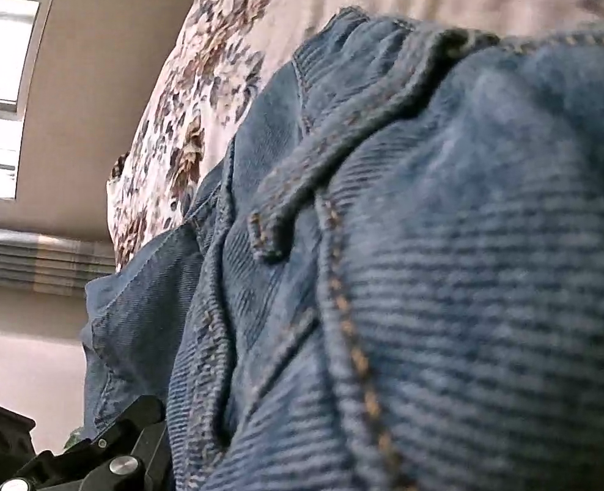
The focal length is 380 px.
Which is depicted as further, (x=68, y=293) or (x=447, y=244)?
(x=68, y=293)

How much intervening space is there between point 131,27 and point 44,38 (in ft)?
1.057

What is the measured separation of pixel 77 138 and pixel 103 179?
0.259 m

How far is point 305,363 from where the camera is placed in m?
0.058

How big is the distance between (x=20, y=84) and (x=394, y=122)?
1630 millimetres

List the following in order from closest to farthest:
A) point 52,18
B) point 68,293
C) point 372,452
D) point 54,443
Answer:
1. point 372,452
2. point 52,18
3. point 54,443
4. point 68,293

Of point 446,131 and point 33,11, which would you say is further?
point 33,11

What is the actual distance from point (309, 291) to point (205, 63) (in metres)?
0.443

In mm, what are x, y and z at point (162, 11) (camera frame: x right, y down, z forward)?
(-435, -807, 1036)

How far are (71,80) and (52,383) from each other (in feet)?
4.515

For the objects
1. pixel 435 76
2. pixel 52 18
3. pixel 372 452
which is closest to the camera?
pixel 372 452

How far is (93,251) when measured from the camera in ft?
5.532

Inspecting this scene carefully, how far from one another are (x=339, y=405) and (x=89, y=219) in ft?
6.449

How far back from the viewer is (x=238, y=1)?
1.252 feet

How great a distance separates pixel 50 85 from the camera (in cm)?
111.1

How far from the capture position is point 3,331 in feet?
4.698

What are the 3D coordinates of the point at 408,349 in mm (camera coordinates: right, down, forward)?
(15, 14, 49)

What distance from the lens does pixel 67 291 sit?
1.797 meters

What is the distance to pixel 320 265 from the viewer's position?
6.5 cm

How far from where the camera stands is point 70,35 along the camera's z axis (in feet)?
3.247

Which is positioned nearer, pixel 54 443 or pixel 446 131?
pixel 446 131

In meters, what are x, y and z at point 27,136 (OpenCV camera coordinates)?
(-1.122, -0.505, 1.238)

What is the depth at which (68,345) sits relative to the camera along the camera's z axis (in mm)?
1622
